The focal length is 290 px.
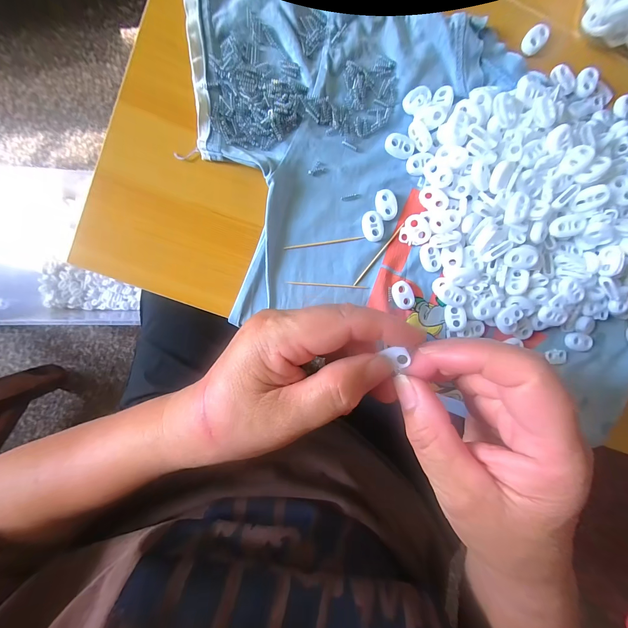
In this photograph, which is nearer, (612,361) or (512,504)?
(512,504)

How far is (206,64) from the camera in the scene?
0.660 ft

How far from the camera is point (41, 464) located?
0.589 feet

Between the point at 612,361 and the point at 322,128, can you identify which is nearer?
the point at 322,128

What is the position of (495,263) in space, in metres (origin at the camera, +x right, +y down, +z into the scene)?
(0.137, -0.038, 0.222)

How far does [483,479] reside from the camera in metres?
0.126

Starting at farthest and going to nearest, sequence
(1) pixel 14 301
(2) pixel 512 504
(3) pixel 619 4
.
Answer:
(1) pixel 14 301, (3) pixel 619 4, (2) pixel 512 504

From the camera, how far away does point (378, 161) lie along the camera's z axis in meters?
0.222

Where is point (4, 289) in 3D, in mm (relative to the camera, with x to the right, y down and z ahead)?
(-629, -49, 600)

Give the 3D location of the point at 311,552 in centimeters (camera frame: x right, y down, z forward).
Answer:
(-0.2, 16.0, 19.8)

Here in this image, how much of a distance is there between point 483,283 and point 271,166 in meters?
0.178

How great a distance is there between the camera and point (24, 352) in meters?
0.720

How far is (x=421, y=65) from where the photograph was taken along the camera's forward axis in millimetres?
216

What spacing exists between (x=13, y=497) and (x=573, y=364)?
0.411m

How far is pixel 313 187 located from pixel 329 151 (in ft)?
0.095

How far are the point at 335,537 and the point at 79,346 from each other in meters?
0.790

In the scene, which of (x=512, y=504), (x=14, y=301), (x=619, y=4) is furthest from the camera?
(x=14, y=301)

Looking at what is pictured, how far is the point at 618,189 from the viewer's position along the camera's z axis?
207 millimetres

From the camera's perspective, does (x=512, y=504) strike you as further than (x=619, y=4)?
No

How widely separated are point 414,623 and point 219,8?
409 millimetres

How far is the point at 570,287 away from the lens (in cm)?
22.0

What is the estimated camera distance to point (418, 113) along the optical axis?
0.705 feet

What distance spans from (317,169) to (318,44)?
3.37 inches
